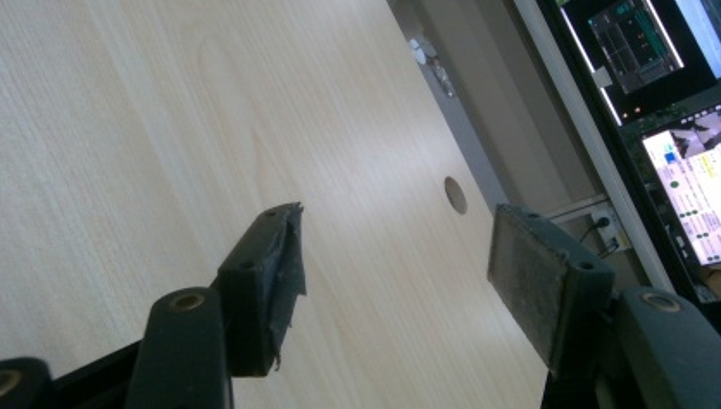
1. Need depth of the point at (x=495, y=314) from the camera. Answer in a sentence.
The picture puts the point at (x=495, y=314) at a depth of 43.1cm.
2. What depth does the camera see the point at (x=566, y=173) at? Answer in a sentence.
The depth of the point at (x=566, y=173) is 163.1cm.
3. What's the camera depth reading for the point at (x=376, y=92)? Answer in a sentence.
In this image, the depth of the point at (x=376, y=92) is roughly 39.6cm.
4. How far into the scene is the point at (x=121, y=121), counting from the camera? Answer in a sentence.
The distance between the camera and the point at (x=121, y=121) comes out to 18.4cm.
5. Tell me which of the point at (x=651, y=88) and the point at (x=487, y=106) sits nearer to the lens. Answer in a sentence.
Of the point at (x=487, y=106) and the point at (x=651, y=88), the one nearer the lens is the point at (x=651, y=88).
6. In this picture, how far from the camera is the point at (x=30, y=81)? Answer in a sentence.
The camera depth at the point at (x=30, y=81) is 16.1cm.
7. So how far is the point at (x=651, y=88) from the point at (x=487, y=106)? Answer in a sentence.
The vector from the point at (x=651, y=88) to the point at (x=487, y=106) has a length of 59.7cm.
